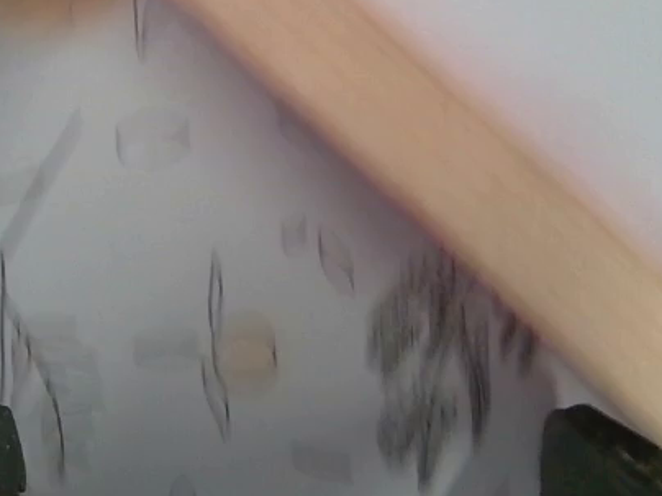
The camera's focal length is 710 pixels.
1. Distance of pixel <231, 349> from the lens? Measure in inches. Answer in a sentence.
Pixel <231, 349> sits about 4.0 in away.
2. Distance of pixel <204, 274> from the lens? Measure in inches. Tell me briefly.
Roughly 4.0 in from the viewpoint.
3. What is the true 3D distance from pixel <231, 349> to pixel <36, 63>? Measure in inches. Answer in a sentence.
My estimate is 2.0 in.
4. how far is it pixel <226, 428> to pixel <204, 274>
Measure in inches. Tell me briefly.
About 0.9 in apart.
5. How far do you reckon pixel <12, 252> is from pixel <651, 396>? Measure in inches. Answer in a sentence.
I'd say 3.4 in.
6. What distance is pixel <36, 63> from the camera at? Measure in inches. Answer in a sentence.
That's 3.9 in.
